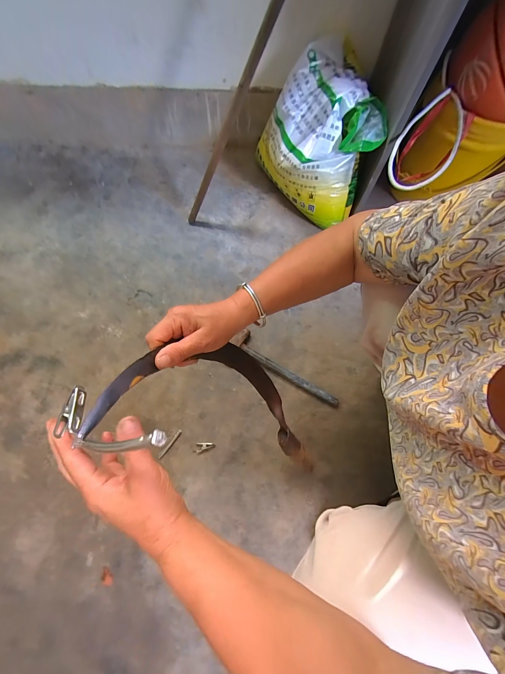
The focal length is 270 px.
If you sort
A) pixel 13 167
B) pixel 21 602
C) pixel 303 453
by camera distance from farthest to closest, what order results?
pixel 13 167, pixel 21 602, pixel 303 453

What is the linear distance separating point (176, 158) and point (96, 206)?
319mm

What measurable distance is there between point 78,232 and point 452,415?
3.343ft

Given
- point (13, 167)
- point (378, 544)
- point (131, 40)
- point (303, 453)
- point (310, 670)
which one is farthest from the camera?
point (13, 167)

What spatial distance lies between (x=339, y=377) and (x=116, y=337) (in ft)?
1.999

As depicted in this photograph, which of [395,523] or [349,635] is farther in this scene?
[395,523]

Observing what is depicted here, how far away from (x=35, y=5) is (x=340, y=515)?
1335 millimetres

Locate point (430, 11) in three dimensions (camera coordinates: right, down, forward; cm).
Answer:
(31.7, -57.8, 47.5)

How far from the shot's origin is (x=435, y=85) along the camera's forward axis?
24.37 inches

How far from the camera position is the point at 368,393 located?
2.230 ft

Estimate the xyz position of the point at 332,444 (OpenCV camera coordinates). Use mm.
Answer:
(193, 260, 646)

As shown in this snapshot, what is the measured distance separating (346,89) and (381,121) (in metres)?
0.107

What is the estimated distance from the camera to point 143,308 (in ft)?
2.482

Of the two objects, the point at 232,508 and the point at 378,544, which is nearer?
the point at 378,544

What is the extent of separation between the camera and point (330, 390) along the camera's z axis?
686 mm

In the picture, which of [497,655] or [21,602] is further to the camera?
[21,602]

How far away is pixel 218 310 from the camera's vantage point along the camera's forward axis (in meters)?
0.316

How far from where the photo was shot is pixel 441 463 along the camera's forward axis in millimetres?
241

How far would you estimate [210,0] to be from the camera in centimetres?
53.4

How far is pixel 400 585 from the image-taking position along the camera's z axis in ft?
0.884

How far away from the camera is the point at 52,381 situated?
0.696 m

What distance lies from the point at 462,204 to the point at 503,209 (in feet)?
0.182

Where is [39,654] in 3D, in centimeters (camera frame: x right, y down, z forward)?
(-42.4, 63.2, 53.3)
